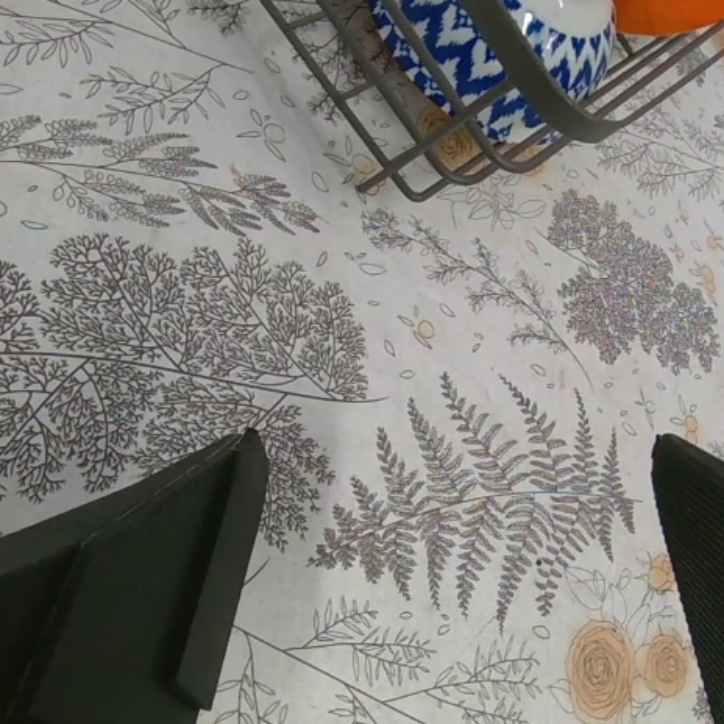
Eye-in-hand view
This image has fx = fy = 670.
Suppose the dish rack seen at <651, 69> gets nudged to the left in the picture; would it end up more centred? Yes
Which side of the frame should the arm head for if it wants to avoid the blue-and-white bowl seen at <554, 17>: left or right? Left
